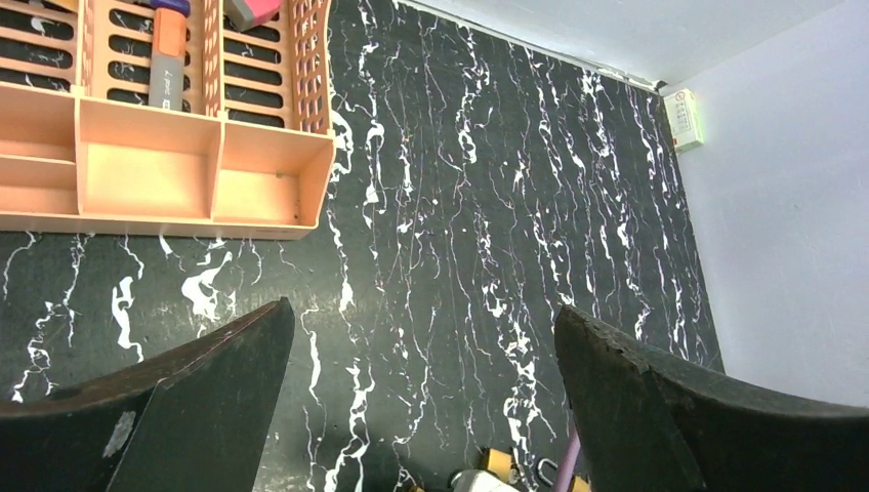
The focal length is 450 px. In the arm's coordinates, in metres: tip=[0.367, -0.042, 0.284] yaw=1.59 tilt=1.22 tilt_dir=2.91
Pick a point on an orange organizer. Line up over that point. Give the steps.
Orange organizer: at (119, 168)
Where the gripper would land: (237, 342)
Gap right in the picture ≈ -0.101 m
Gap up in the picture ≈ 0.118 m
Picture right, in the arm's axes = (cos(yaw), sin(yaw)) = (cos(1.59), sin(1.59)) = (-0.019, 1.000)
Picture up, in the arm's axes = (-sin(yaw), cos(yaw)) = (-1.000, -0.019)
Move = gap right × picture right + gap up × picture up = -0.101 × (-0.019, 1.000) + 0.118 × (-1.000, -0.019) = (-0.116, -0.103) m
New position = tip + move = (0.367, -0.042) + (-0.116, -0.103) = (0.251, -0.145) m
Distance to move = √((-0.116)² + (-0.103)²) = 0.155 m
Lined up before moving (within 0.02 m)? 0.155 ≥ 0.02, so no
